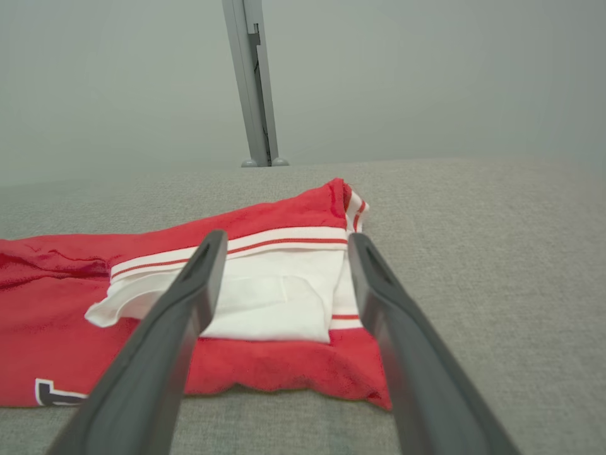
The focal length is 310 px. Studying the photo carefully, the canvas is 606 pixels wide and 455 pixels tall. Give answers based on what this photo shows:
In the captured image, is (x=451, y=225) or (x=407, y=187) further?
(x=407, y=187)

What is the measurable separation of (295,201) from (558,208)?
9.26 inches

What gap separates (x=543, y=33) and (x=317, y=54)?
38.3cm

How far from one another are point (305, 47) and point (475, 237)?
47.6 cm

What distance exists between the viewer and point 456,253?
0.233m

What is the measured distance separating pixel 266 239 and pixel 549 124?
25.84 inches

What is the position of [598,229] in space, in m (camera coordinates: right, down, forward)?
(0.240, 0.001, 0.250)

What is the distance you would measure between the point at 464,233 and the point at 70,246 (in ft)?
1.014

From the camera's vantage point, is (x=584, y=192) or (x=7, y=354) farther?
(x=584, y=192)

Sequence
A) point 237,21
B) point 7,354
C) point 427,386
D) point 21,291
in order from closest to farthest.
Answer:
1. point 427,386
2. point 7,354
3. point 21,291
4. point 237,21

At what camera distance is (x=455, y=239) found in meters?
0.245

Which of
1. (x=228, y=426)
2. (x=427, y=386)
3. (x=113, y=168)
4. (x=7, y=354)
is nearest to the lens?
(x=427, y=386)

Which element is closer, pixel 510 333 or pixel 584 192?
pixel 510 333

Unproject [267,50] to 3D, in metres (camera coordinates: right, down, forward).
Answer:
(-0.065, -0.329, 0.563)

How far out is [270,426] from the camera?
0.147 m

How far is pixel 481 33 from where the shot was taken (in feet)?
1.709

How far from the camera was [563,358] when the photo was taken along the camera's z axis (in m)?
0.166

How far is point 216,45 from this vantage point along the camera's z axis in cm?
56.2

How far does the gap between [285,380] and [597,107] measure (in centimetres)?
75.1

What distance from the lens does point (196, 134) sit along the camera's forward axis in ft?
2.172

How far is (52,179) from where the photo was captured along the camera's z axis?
2.462ft

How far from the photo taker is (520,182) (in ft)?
1.039

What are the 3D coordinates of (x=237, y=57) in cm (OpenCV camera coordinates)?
(-12.3, -32.1, 57.1)
